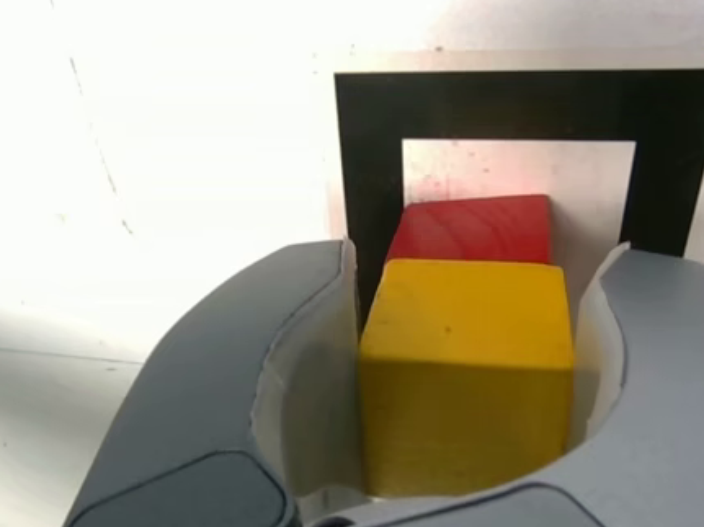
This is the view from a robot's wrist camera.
> distance from camera to the surface at 33,206, in inches?
It's about 8.7 inches away.
> Would you say the surface at 686,482 is behind the surface at 154,108, depth-wise, from the camera's view?
No
> How far away from the viewer does the surface at 418,116 sit, in inches?
Maybe 6.9 inches.
> Tell me how far into the scene the surface at 240,113 sits, measured from the camera. (Unit: inches)
7.4 inches from the camera.
> Give the depth of the surface at 208,270 relative to the camera. (Unit: inches)
8.6 inches.
